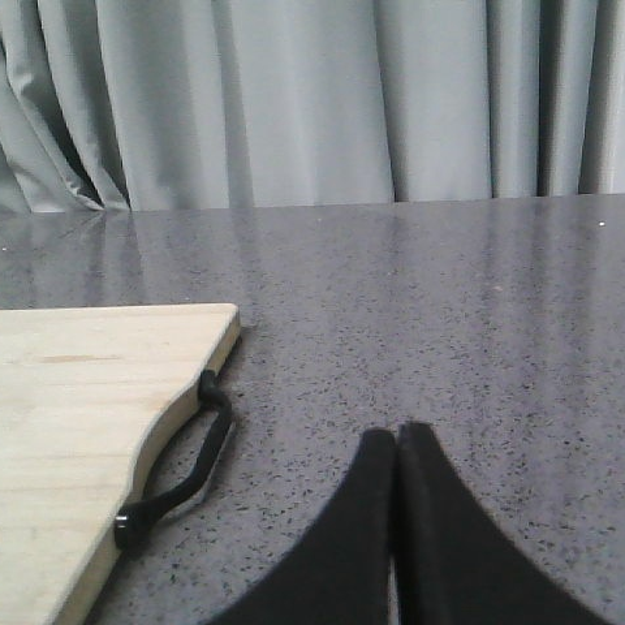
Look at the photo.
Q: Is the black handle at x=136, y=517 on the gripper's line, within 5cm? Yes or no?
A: No
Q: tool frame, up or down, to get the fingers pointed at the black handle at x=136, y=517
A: Down
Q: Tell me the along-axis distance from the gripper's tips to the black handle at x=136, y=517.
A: 90mm
